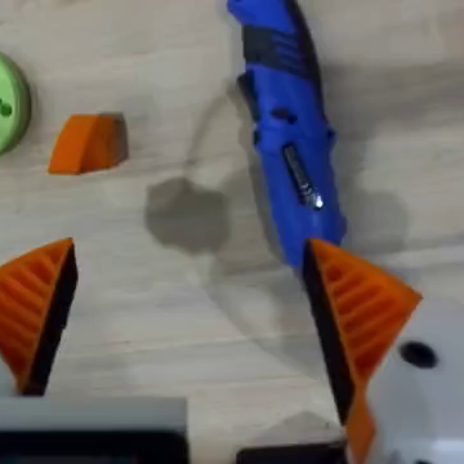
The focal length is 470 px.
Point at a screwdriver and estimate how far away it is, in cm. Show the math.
Location: (289, 129)
Opposite edges: (254, 137), (326, 120)
Apparent size = √((326 - 254)² + (137 - 120)²) = 74 px
Real size ≈ 4.8 cm
Distance = focal length × real size / apparent size = 470 × 4.8 / 74 = 30.5 cm
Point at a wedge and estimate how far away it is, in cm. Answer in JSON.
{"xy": [88, 143], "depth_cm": 30.2}
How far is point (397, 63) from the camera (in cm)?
33.5
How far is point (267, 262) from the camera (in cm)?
37.1
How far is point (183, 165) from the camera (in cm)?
36.7
